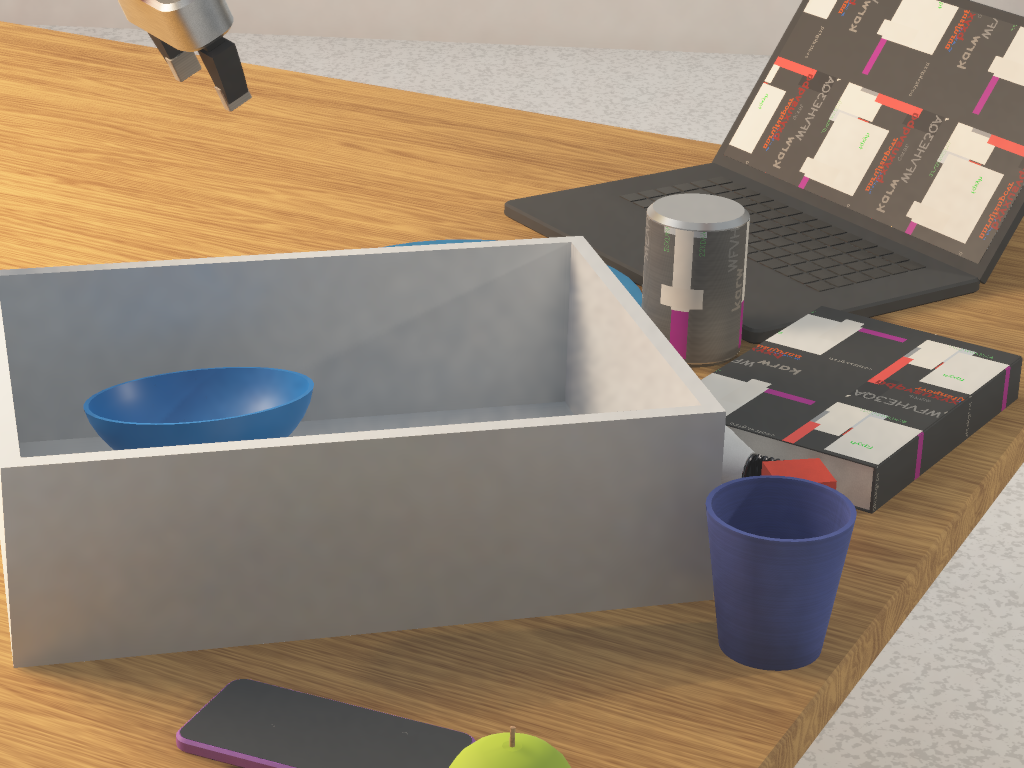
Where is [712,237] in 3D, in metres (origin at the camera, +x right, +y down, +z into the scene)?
(0.141, -0.103, 1.635)

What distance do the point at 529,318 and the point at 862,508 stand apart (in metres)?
0.266

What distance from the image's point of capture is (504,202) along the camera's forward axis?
200.8 centimetres

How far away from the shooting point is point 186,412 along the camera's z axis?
4.834 ft

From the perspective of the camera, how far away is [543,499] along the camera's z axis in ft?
4.264

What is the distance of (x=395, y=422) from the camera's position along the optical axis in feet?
5.139

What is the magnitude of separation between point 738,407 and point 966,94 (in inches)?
19.94

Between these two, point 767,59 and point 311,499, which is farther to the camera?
point 767,59

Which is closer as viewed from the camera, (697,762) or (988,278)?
(697,762)

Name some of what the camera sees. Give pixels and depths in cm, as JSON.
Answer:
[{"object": "book", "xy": [863, 398], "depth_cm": 155.1}, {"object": "cup", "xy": [775, 574], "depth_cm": 124.6}]

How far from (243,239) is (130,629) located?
2.243 ft

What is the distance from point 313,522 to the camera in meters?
1.270

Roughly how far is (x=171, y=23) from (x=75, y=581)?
1.828 feet

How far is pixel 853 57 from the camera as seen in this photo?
201.4 cm

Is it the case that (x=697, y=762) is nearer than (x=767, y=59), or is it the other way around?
(x=697, y=762)

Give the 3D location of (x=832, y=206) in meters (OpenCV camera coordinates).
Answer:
(0.272, -0.151, 1.969)

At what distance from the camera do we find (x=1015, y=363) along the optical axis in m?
1.618

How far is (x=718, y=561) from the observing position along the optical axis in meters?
1.267
